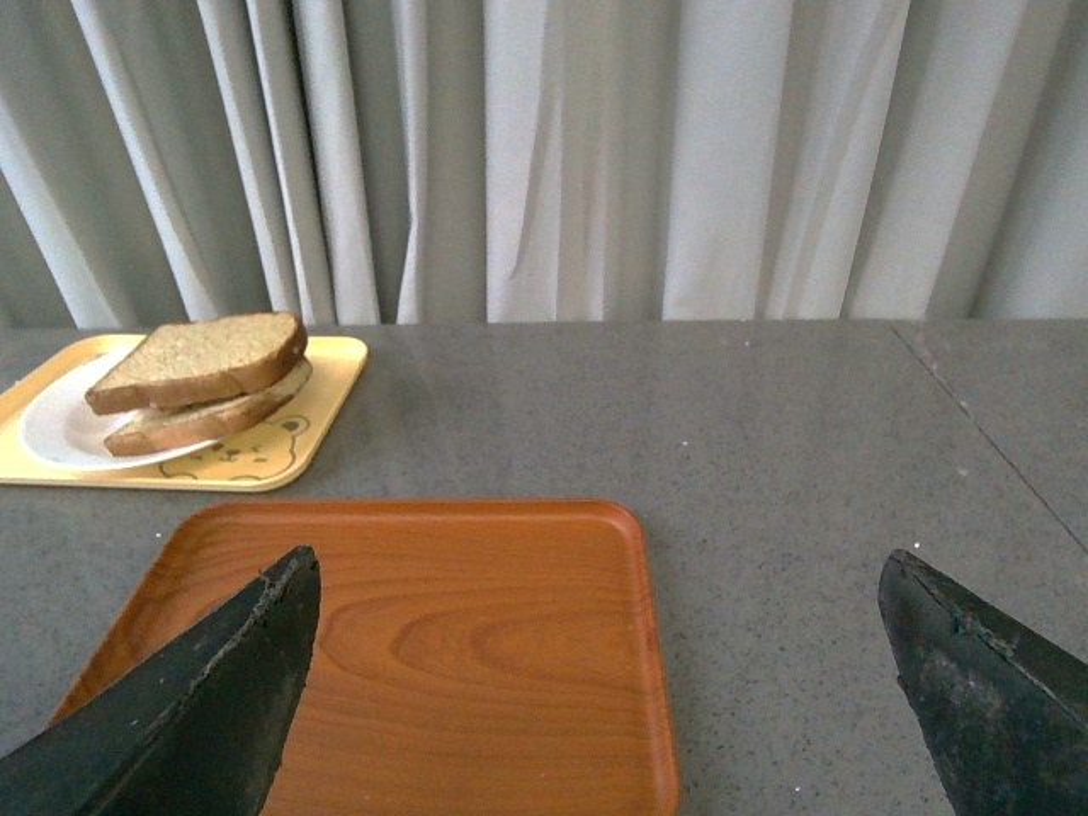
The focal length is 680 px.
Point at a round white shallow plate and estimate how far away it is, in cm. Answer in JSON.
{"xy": [62, 434], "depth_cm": 55.0}
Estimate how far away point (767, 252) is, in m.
0.648
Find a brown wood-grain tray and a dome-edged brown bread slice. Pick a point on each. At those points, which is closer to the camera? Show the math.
Brown wood-grain tray: at (485, 679), depth: about 35.5 cm
Dome-edged brown bread slice: at (187, 364), depth: about 49.8 cm
Comparison: 35.5 < 49.8
Closer: brown wood-grain tray
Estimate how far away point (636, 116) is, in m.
0.605
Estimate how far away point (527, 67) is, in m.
0.549
